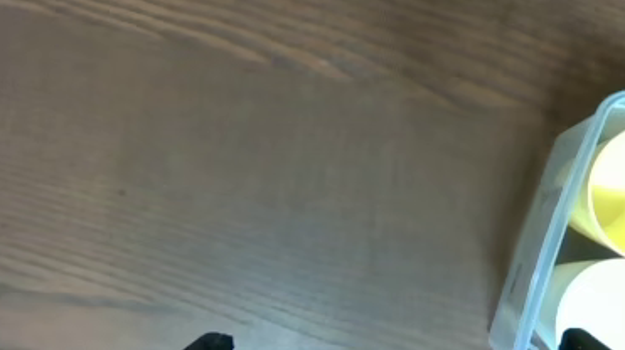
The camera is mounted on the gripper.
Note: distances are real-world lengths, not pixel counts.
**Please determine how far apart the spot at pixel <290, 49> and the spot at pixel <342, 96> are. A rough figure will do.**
5cm

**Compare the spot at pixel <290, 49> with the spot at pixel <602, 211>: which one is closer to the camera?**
the spot at pixel <602, 211>

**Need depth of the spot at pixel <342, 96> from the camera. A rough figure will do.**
39cm

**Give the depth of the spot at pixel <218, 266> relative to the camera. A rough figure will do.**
39cm

